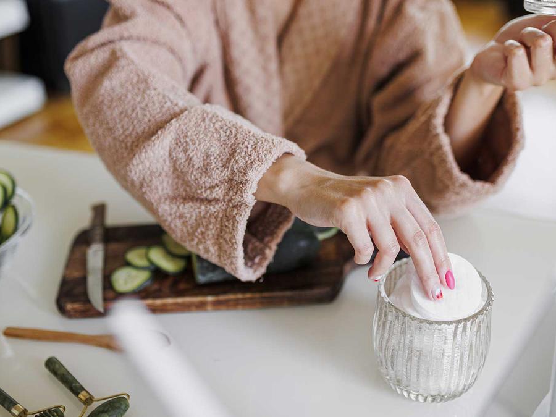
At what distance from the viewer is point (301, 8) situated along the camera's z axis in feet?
2.82

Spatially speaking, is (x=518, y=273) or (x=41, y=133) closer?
(x=518, y=273)

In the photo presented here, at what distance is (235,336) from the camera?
656 mm

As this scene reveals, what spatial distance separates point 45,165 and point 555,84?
2465mm

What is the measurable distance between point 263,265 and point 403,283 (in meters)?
0.16

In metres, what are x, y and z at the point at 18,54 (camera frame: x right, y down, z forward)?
(-1.08, -0.65, 2.66)

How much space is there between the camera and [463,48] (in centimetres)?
84

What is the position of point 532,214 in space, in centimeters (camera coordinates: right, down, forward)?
(79, 2, 195)

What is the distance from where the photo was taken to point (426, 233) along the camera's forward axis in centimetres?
52

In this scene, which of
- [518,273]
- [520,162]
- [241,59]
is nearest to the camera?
[518,273]

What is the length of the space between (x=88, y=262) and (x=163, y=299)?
0.12m

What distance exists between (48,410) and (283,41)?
56 cm

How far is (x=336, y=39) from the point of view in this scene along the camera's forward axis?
0.87 meters

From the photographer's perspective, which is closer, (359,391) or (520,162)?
(359,391)

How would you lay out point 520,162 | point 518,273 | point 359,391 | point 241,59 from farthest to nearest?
point 520,162
point 241,59
point 518,273
point 359,391

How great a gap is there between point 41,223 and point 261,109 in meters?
0.34

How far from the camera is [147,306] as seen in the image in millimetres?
689

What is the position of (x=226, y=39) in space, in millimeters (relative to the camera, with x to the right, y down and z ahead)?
(-68, -225, 840)

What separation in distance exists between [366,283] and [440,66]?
0.31 m

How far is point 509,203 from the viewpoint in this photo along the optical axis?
6.66 ft

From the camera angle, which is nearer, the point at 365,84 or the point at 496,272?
the point at 496,272

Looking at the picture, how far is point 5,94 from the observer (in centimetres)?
245

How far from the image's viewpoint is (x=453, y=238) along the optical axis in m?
0.78
